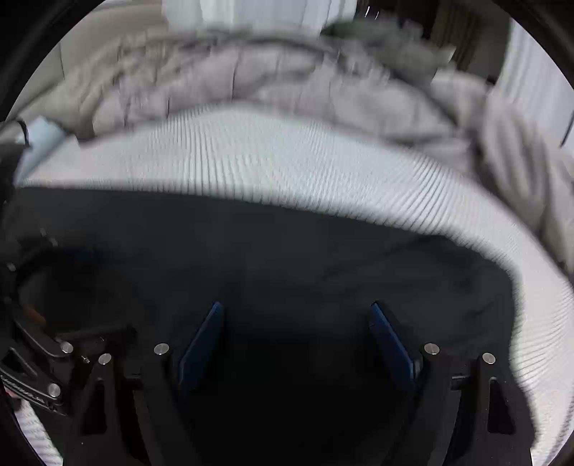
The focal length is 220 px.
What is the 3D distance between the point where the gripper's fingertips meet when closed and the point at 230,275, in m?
0.046

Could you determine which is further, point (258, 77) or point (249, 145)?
point (258, 77)

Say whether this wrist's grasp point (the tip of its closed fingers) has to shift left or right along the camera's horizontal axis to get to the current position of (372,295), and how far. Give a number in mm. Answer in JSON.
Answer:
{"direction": "right", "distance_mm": 51}

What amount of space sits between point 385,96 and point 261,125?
24.0 cm

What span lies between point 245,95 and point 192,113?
11.5 centimetres

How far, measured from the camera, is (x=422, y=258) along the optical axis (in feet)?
0.549

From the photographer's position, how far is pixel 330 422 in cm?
9.1

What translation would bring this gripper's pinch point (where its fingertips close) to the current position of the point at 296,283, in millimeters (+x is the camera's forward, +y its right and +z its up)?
(10, 0, 13)

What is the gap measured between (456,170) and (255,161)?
0.368m

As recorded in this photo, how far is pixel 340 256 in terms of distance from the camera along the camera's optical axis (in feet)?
0.508

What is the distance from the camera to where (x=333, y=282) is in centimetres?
14.3

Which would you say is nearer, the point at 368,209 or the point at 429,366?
the point at 429,366

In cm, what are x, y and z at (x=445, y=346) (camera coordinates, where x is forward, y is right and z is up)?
(11.9, 10.9, -7.2)

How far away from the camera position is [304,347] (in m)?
0.117

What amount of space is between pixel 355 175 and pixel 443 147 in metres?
0.251

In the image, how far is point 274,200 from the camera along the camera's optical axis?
185 millimetres

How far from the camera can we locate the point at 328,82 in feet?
1.111

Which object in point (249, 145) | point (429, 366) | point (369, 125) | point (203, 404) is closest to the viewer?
point (429, 366)

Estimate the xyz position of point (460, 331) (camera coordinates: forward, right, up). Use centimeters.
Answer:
(12.7, 13.0, -6.6)

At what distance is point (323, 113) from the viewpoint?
34.8cm

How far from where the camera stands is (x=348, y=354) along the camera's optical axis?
0.380 ft

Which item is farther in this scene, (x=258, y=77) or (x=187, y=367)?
(x=258, y=77)

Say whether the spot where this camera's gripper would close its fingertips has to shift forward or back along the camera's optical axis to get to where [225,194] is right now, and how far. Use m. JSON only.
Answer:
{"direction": "forward", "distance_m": 0.055}

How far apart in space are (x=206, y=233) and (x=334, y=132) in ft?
0.868

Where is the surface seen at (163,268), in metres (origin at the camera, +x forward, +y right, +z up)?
(0.132, -0.090, -0.015)

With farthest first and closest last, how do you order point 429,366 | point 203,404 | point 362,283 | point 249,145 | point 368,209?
point 249,145 > point 368,209 > point 362,283 > point 203,404 > point 429,366

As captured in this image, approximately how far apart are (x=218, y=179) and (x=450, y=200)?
11.11 inches
